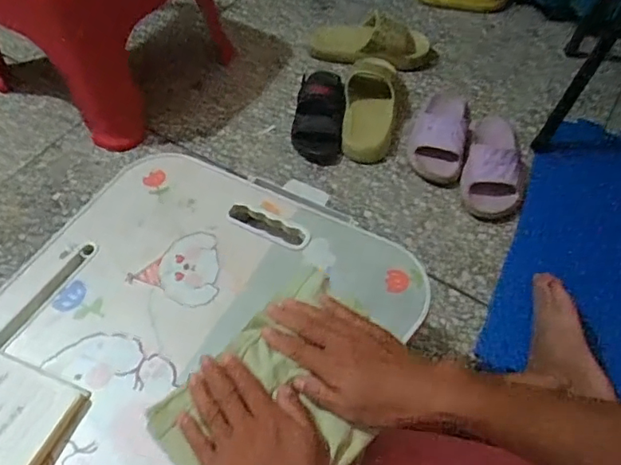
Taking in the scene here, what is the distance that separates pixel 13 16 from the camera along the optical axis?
33.11 inches

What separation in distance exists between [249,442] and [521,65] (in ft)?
2.782

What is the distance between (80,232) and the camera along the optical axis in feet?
1.876

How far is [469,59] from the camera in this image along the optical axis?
39.41 inches

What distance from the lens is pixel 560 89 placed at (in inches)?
36.31

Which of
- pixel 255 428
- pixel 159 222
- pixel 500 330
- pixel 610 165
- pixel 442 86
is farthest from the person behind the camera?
pixel 442 86

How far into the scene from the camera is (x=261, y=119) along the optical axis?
98.9 cm

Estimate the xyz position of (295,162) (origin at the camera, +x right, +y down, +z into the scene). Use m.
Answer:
(-0.027, -0.124, 0.925)

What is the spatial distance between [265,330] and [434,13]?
0.838m

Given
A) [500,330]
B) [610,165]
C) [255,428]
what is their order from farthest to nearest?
[610,165], [500,330], [255,428]

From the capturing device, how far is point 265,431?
1.448ft

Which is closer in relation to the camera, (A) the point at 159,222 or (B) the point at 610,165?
(A) the point at 159,222

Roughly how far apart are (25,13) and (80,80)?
0.123 m

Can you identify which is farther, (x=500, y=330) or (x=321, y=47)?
(x=321, y=47)

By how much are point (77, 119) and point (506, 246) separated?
0.785 m

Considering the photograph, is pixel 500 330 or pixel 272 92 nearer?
pixel 500 330

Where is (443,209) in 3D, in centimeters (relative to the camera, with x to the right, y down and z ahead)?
(21.4, -3.8, 84.4)

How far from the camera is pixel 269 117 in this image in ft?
3.261

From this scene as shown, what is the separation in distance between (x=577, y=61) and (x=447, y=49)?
0.232 meters

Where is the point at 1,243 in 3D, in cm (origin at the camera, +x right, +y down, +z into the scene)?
(-49.7, 1.7, 84.5)

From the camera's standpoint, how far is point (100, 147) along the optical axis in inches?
37.65

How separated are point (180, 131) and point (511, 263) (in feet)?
2.008

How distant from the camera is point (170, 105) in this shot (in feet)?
3.217
